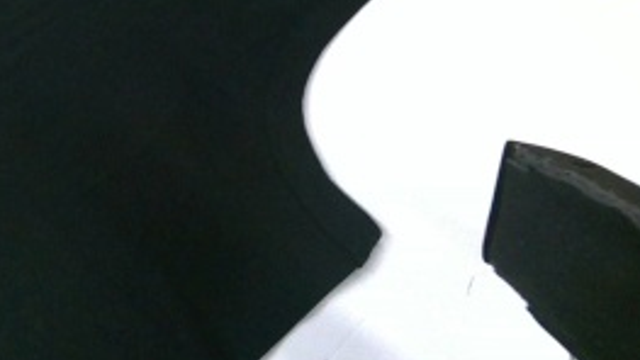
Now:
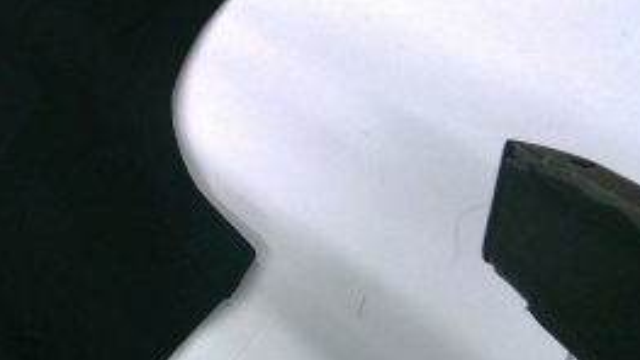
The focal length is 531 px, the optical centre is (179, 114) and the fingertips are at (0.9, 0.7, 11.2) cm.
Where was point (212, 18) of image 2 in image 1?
[333, 40]
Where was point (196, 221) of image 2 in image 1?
[328, 203]
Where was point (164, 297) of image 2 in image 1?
[305, 262]
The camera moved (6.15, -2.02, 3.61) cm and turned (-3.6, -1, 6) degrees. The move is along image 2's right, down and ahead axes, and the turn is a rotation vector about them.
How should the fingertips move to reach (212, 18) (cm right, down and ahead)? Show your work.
In image 1: (333, 40)
Lens distortion: small
Without the rotation = (333, 40) rotated by (3.6, 1, -6) degrees = (334, -11)
Parallax in x = 334 - 212 = 122 px
Pixels from centre = 334 - 179 = 155 px
Depth = (focal length · move right - pixels from centre · move ahead) / parallax = (531 · 6.15 - 155 · 3.61) / 122 = (3265.65 - 559.55) / 122 = 2706.1 / 122 = 22.2 cm
Right of the camera = (x - centre x) · depth / focal length = (212 - 179) · 22.2 / 531 = 1.4 cm
Down from the camera = (y - centre y) · depth / focal length = (18 - 114) · 22.2 / 531 = -4.0 cm
From the fingertips = (right, down, depth) - fingertips = (1.4, -4.0, 22.2) - (0.9, 0.7, 11.2) = (0.5, -4.7, 11.0) cm
Is that point where the fingertips would close? no
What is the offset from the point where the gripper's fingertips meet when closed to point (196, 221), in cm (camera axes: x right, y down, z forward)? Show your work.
In image 1: (328, 203)
Lens distortion: small
Without the rotation = (328, 203) rotated by (3.6, 1, -6) degrees = (344, 153)
Parallax in x = 344 - 196 = 148 px
Pixels from centre = 344 - 179 = 165 px
Depth = (focal length · move right - pixels from centre · move ahead) / parallax = (531 · 6.15 - 165 · 3.61) / 148 = (3265.65 - 595.65) / 148 = 2670 / 148 = 18.0 cm
Right of the camera = (x - centre x) · depth / focal length = (196 - 179) · 18.0 / 531 = 0.6 cm
Down from the camera = (y - centre y) · depth / focal length = (221 - 114) · 18.0 / 531 = 3.6 cm
From the fingertips = (right, down, depth) - fingertips = (0.6, 3.6, 18.0) - (0.9, 0.7, 11.2) = (-0.3, 2.9, 6.8) cm
Is that point where the fingertips would close? no
